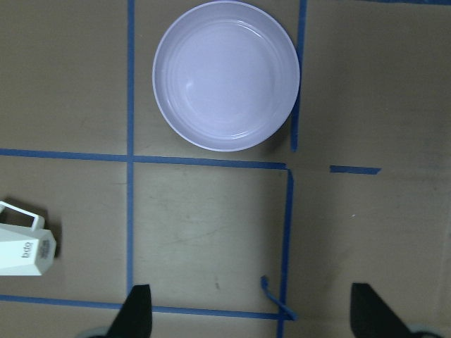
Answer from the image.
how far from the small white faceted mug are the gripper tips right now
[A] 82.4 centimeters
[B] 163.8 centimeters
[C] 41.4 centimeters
C
